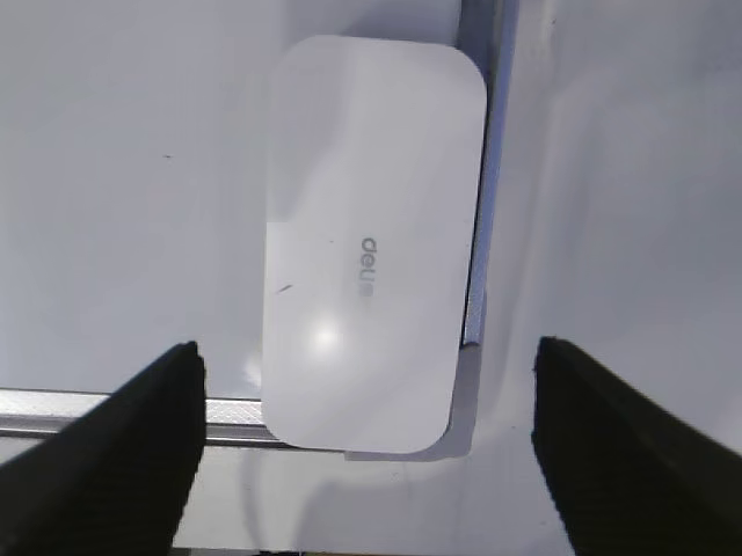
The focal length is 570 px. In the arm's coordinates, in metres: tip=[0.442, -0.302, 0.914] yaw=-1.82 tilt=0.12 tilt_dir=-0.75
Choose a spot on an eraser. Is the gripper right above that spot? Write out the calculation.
Eraser: at (371, 232)
Where the gripper would land: (354, 284)
Gap right in the picture: about 0.005 m
Gap up in the picture: about 0.017 m
Picture right, in the arm's axes = (cos(yaw), sin(yaw)) = (cos(-1.82), sin(-1.82)) = (-0.247, -0.969)
Picture up, in the arm's axes = (-sin(yaw), cos(yaw)) = (0.969, -0.247)
Move = gap right * picture right + gap up * picture up = 0.005 * (-0.247, -0.969) + 0.017 * (0.969, -0.247) = (0.015, -0.009) m
Goal = tip + move = (0.442, -0.302) + (0.015, -0.009) = (0.457, -0.311) m
Distance to move = sqrt(0.015^2 + (-0.009)^2) = 0.017 m
Lined up (within 0.02 m)? 0.017 < 0.02, so yes
